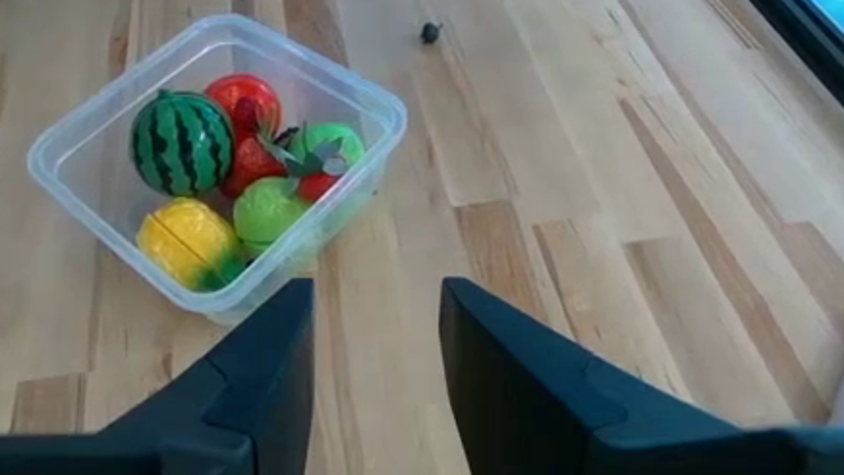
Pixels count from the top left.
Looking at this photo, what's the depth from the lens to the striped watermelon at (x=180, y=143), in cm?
I'd estimate 36.8 cm.
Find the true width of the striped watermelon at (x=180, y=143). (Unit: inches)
I'd say 2.4 in.
